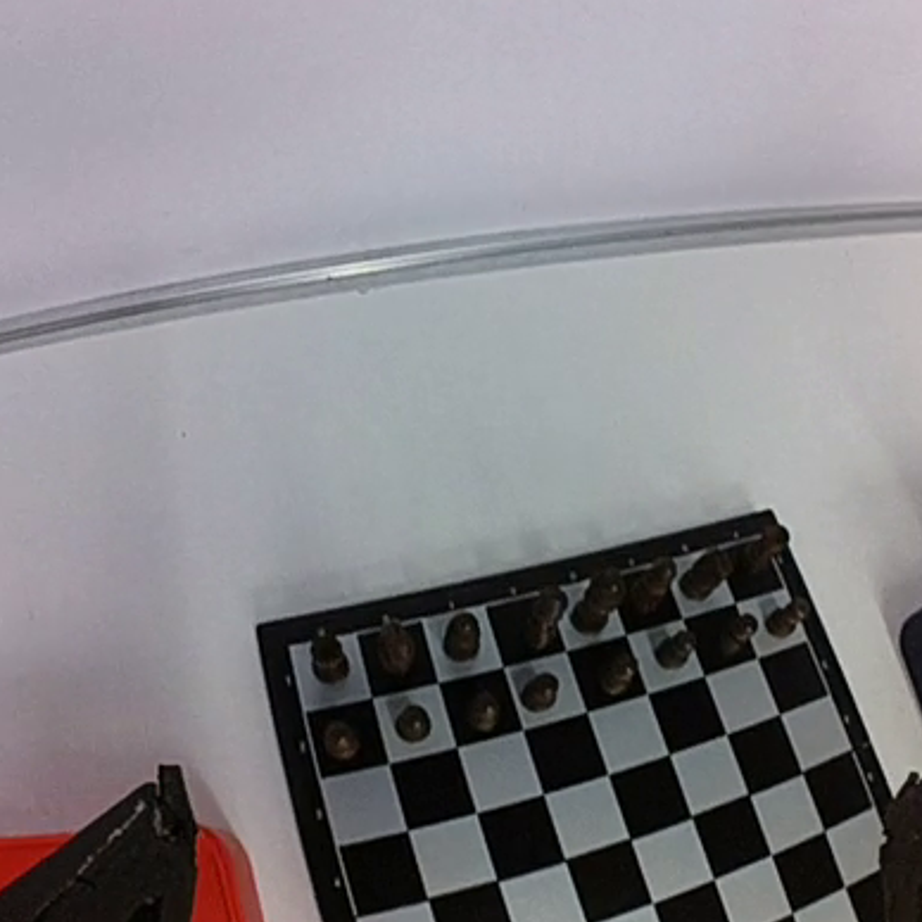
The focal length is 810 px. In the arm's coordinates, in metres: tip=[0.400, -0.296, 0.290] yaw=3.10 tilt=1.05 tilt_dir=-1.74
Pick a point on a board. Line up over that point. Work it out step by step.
Board: pixel (661, 844)
Where the gripper would land: (409, 885)
Gap right in the picture ≈ 0.113 m
Gap up in the picture ≈ 0.021 m
Picture right, in the arm's axes = (cos(yaw), sin(yaw)) = (cos(3.10), sin(3.10)) = (-0.999, 0.042)
Picture up, in the arm's axes = (-sin(yaw), cos(yaw)) = (-0.042, -0.999)
Move = gap right * picture right + gap up * picture up = 0.113 * (-0.999, 0.042) + 0.021 * (-0.042, -0.999) = (-0.114, -0.016) m
Goal = tip + move = (0.400, -0.296) + (-0.114, -0.016) = (0.286, -0.312) m
Length of the move = sqrt((-0.114)^2 + (-0.016)^2) = 0.115 m
Lined up to begin with (within 0.02 m)? 0.115 >= 0.02, so no
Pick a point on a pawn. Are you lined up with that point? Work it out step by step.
Pawn: pixel (787, 619)
Where the gripper would land: (409, 885)
Gap right in the picture ≈ 0.181 m
Gap up in the picture ≈ 0.131 m
Picture right, in the arm's axes = (cos(yaw), sin(yaw)) = (cos(3.10), sin(3.10)) = (-0.999, 0.042)
Picture up, in the arm's axes = (-sin(yaw), cos(yaw)) = (-0.042, -0.999)
Move = gap right * picture right + gap up * picture up = 0.181 * (-0.999, 0.042) + 0.131 * (-0.042, -0.999) = (-0.186, -0.123) m
Goal = tip + move = (0.400, -0.296) + (-0.186, -0.123) = (0.214, -0.419) m
Length of the move = sqrt((-0.186)^2 + (-0.123)^2) = 0.223 m
Lined up (within 0.02 m)? 0.223 >= 0.02, so no
